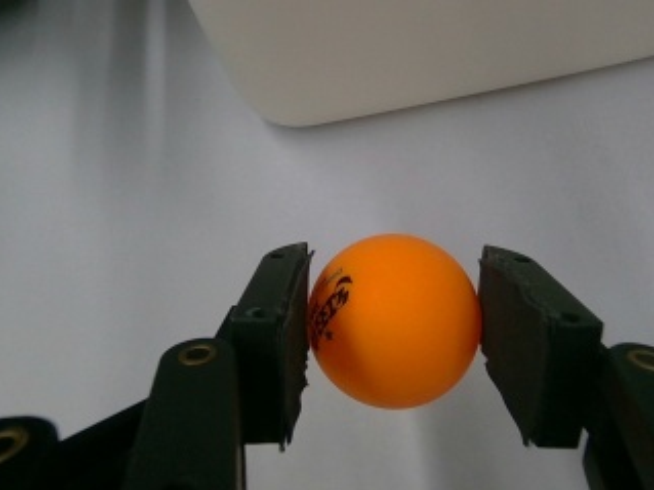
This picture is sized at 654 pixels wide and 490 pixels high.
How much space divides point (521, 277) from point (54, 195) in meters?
0.229

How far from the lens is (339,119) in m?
0.212

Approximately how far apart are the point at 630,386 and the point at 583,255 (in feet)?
0.459

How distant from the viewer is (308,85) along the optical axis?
0.187 m

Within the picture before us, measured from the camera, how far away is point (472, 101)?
216mm

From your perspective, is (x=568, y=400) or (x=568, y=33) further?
(x=568, y=33)

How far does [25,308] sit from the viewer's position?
20.6cm

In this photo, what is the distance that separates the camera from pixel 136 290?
201mm

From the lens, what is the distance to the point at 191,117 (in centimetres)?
23.5

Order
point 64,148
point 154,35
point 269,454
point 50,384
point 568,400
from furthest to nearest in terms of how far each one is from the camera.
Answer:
point 154,35
point 64,148
point 50,384
point 269,454
point 568,400

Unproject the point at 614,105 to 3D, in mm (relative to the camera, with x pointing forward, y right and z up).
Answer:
(205, 137, 67)

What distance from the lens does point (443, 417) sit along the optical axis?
0.537ft

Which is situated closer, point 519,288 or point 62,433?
point 519,288

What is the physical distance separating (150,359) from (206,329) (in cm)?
2.6

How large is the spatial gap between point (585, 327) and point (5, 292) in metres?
0.236

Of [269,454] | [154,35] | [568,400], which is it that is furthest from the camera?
[154,35]

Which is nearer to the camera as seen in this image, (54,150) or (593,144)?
(593,144)

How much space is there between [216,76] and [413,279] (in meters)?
0.207

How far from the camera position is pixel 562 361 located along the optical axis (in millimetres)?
66

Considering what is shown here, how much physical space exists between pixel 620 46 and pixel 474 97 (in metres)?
0.065

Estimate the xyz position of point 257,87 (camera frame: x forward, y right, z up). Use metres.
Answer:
(0.191, -0.029, 0.067)

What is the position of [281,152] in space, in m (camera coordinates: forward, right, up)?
(0.219, -0.022, 0.045)

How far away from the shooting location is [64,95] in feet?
0.830
